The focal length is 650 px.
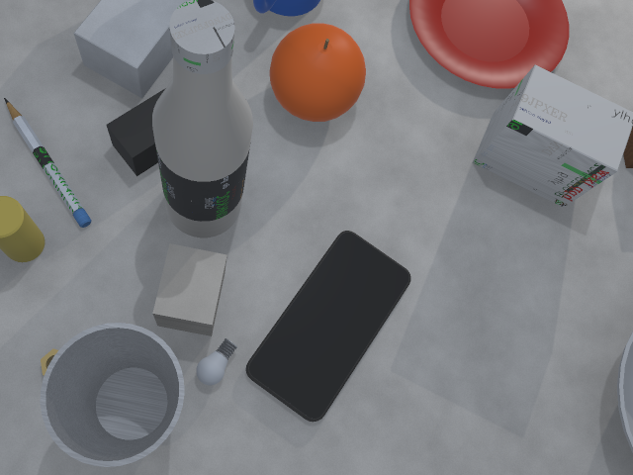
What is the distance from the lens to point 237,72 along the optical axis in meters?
0.56

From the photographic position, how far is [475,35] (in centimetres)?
60.4

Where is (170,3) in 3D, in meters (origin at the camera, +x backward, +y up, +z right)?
(-0.514, 0.186, -0.116)

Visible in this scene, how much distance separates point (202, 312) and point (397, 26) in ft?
1.07

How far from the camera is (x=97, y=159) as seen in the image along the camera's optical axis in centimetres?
51.4

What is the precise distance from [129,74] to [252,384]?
0.26m

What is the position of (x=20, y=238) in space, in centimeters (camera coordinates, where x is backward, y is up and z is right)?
(-43.8, -0.1, -20.3)

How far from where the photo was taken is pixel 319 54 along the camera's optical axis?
493mm

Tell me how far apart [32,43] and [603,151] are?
463 millimetres

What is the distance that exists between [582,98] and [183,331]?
1.150ft

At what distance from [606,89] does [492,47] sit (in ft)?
0.37

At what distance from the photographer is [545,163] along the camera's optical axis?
20.63 inches

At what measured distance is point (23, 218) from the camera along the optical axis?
428 millimetres

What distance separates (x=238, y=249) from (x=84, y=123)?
0.536ft

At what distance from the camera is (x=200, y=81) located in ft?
1.05

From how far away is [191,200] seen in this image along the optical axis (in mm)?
432

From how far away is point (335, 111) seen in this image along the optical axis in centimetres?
51.5

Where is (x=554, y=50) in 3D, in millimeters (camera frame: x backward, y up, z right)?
(-601, 168, 214)
